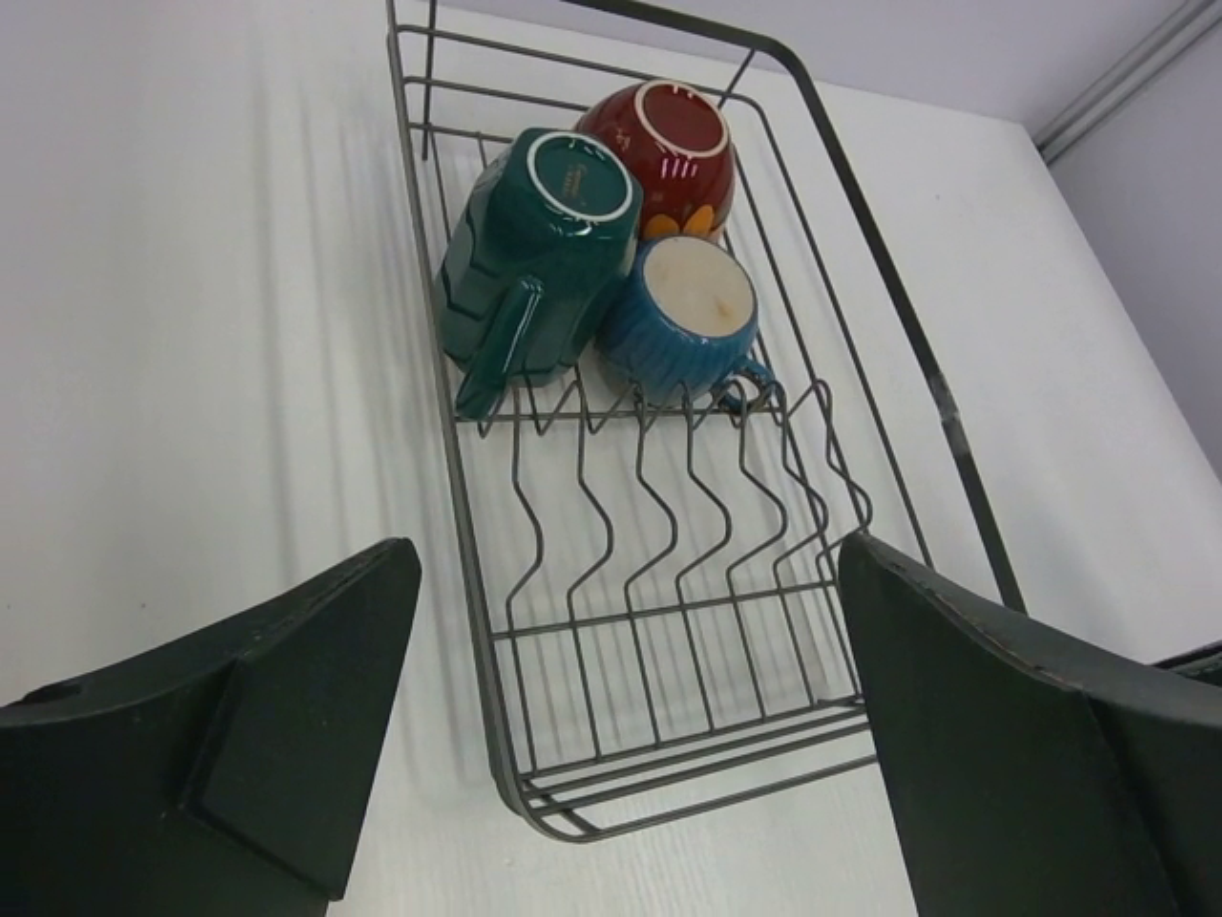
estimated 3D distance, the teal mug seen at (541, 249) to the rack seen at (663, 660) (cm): 21.1
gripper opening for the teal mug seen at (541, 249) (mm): 74
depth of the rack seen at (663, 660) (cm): 38.2
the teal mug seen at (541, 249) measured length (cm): 13.1
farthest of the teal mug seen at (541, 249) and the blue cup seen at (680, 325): blue cup
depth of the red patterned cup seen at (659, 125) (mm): 393
